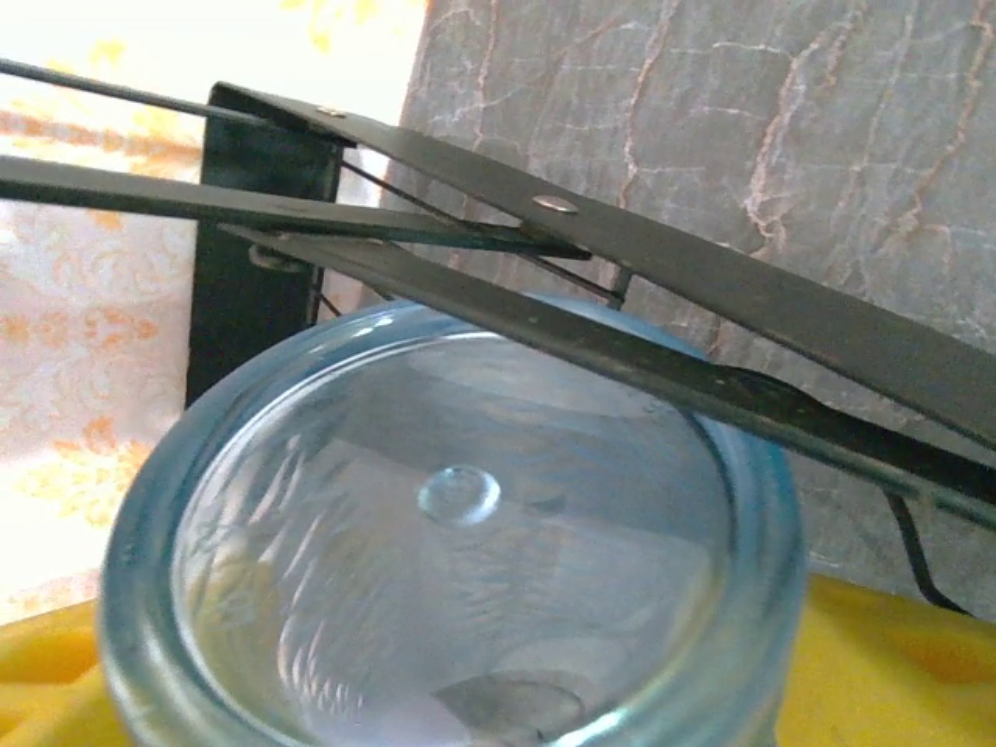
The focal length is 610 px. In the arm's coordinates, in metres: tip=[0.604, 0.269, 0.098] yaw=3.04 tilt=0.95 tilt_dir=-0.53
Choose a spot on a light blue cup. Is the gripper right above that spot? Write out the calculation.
Light blue cup: at (416, 533)
Spot straight below the gripper: (506, 597)
Error right in the picture ≈ -0.003 m
Error up in the picture ≈ 0.013 m
Picture right, in the arm's axes = (cos(yaw), sin(yaw)) = (cos(3.04), sin(3.04)) = (-0.995, 0.101)
Picture up, in the arm's axes = (-sin(yaw), cos(yaw)) = (-0.101, -0.995)
Move = error right × picture right + error up × picture up = -0.003 × (-0.995, 0.101) + 0.013 × (-0.101, -0.995) = (0.002, -0.013) m
Goal = tip + move = (0.604, 0.269) + (0.002, -0.013) = (0.606, 0.256) m
Distance to move = √(0.002² + (-0.013)²) = 0.013 m
Lined up (within 0.02 m)? 0.013 < 0.02, so yes
